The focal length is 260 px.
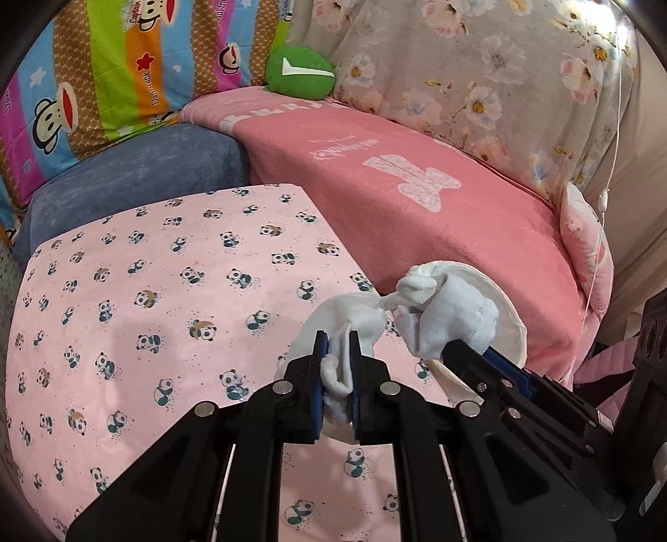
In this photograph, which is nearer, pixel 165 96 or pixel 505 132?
pixel 165 96

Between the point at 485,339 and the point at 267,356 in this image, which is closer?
the point at 485,339

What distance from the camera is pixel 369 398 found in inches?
2.93

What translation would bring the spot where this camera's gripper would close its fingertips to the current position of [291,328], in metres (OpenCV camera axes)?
(-0.058, 0.031, 0.169)

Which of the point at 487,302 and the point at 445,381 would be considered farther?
the point at 445,381

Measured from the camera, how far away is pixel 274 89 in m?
0.957

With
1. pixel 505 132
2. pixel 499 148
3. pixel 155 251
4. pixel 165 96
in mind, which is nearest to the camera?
pixel 155 251

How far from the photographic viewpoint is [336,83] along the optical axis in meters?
1.010

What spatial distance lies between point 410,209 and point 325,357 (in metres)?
0.443

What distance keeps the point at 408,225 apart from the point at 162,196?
0.600m

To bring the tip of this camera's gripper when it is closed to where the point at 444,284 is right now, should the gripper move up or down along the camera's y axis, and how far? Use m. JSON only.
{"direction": "up", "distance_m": 0.029}

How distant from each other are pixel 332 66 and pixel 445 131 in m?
0.646

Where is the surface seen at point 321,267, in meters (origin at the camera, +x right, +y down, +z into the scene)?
(-0.026, -0.008, 0.375)

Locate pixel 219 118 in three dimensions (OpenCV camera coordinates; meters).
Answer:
(-0.400, -0.515, 0.671)

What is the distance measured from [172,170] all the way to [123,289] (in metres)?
0.422

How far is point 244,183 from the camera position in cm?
76.4

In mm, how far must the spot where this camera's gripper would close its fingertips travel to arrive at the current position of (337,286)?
228

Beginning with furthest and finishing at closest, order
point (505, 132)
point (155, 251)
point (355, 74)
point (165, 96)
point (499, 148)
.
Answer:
point (355, 74) > point (499, 148) > point (505, 132) > point (165, 96) > point (155, 251)

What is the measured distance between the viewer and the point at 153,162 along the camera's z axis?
1.698ft

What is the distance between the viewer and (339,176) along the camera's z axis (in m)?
0.526

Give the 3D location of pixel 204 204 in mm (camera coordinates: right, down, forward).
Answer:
(-250, -128, 417)

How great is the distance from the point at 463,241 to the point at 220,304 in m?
0.430

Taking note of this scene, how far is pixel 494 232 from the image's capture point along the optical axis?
508mm

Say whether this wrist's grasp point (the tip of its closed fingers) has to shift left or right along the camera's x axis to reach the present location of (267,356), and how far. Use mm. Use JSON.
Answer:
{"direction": "left", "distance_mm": 81}

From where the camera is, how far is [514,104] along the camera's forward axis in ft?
2.063

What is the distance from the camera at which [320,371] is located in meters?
0.090

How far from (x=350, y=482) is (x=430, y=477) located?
218mm
